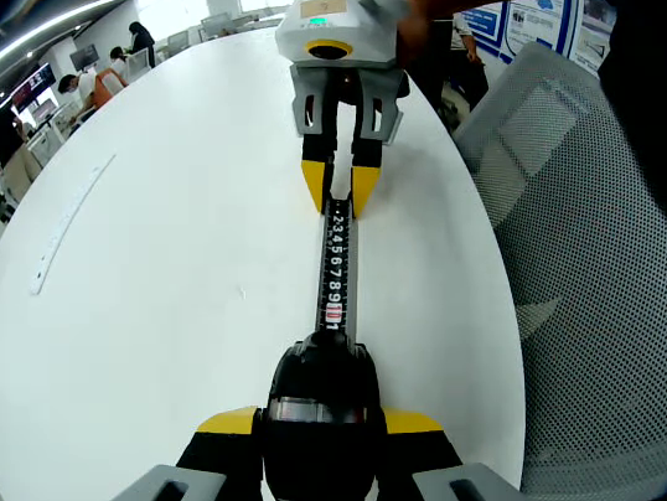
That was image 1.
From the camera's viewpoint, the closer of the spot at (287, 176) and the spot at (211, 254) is the spot at (211, 254).
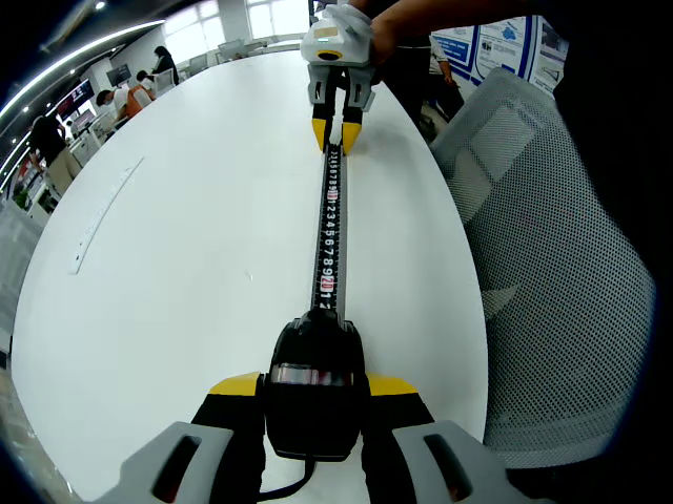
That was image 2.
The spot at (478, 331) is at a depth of 17 centimetres.
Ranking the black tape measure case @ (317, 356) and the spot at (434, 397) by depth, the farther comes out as the spot at (434, 397).
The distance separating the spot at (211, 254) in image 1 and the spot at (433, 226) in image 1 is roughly 20 centimetres.
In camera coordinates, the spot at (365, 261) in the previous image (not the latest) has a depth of 21 centimetres.
